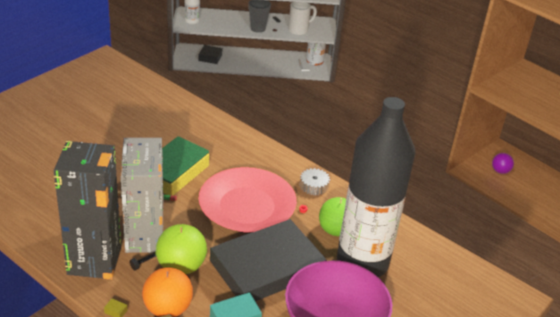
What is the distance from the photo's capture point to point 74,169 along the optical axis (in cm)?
112.6

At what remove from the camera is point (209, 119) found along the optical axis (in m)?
1.607

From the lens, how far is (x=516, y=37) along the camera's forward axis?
2458mm

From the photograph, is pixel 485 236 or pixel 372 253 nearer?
pixel 372 253

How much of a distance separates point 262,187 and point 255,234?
14.9 centimetres

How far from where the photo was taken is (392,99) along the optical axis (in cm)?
114.5

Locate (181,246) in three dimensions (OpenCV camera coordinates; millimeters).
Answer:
(-150, 135, 1226)

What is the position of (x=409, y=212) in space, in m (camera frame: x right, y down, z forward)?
(0.391, 0.162, 2.449)

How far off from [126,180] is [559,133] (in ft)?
4.796

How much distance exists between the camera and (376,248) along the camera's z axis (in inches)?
49.38

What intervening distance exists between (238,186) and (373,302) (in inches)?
13.69

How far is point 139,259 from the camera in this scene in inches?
50.11

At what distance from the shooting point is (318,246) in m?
1.345

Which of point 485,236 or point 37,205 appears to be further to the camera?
point 485,236

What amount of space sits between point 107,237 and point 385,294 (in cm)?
42.4

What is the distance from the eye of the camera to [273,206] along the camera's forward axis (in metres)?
1.410

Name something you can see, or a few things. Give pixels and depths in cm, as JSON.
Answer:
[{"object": "block", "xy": [235, 316], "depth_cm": 117.3}, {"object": "gear", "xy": [314, 181], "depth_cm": 144.7}, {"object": "bowl", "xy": [338, 304], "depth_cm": 124.4}]

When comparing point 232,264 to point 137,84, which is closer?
point 232,264
